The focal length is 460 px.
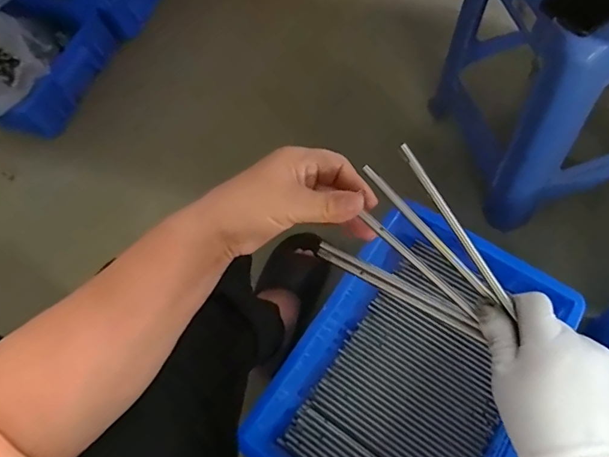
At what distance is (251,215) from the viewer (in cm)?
35.3

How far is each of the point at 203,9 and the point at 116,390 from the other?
134.1 centimetres

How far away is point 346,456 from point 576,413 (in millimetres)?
473

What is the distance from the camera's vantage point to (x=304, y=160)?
365 mm

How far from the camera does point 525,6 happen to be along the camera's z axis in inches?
22.99

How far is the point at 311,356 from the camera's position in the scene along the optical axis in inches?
29.04

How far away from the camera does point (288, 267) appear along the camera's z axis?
86.6 cm

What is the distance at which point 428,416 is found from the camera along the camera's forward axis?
674mm

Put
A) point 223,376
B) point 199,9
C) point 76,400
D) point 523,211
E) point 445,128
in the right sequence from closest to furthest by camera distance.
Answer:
1. point 76,400
2. point 223,376
3. point 523,211
4. point 445,128
5. point 199,9

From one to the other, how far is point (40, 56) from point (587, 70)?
1109 millimetres

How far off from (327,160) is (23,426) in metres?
0.26

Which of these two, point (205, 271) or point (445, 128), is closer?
point (205, 271)

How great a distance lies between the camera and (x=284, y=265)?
0.88m

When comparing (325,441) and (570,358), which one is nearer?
(570,358)

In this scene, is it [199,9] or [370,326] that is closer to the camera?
[370,326]

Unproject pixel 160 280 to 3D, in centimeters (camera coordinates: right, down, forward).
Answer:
(-9.9, 3.6, 35.1)

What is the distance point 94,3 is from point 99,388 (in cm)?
111.8

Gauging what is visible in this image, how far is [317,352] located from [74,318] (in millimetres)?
443

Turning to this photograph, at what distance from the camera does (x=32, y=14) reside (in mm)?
1208

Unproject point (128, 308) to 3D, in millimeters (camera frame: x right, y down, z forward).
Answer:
(-118, 54, 348)

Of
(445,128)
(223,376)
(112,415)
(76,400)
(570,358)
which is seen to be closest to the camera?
(570,358)

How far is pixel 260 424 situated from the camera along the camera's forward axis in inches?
27.47

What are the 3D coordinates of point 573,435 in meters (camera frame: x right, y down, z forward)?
(0.161, 0.124, 0.265)
